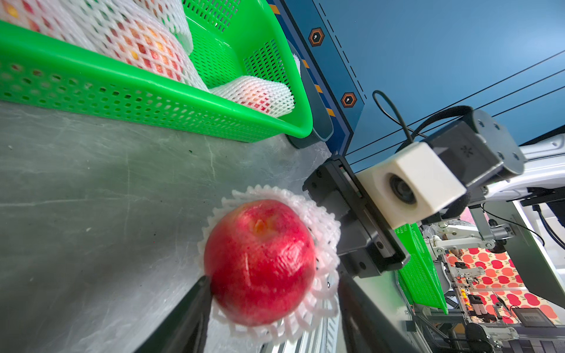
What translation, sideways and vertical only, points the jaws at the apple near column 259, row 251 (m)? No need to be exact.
0.01 to the left / 0.02 up
